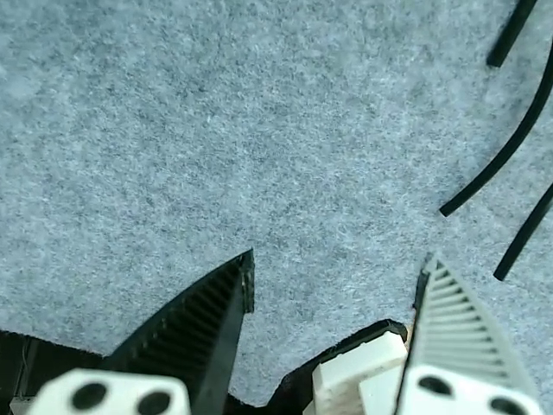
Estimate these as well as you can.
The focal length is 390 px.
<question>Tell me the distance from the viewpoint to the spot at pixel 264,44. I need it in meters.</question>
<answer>I'd estimate 0.148m.</answer>
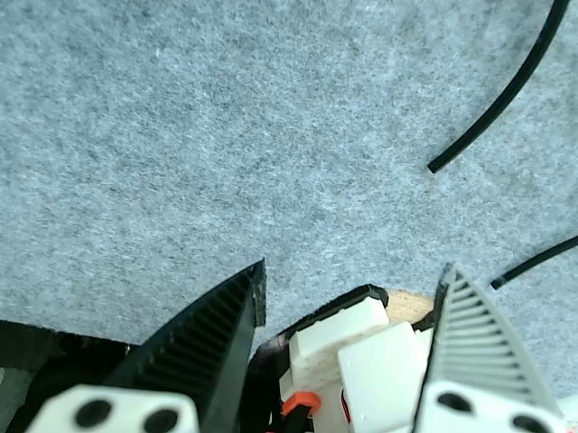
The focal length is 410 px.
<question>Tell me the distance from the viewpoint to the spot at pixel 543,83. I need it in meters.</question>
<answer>I'd estimate 0.158m.</answer>
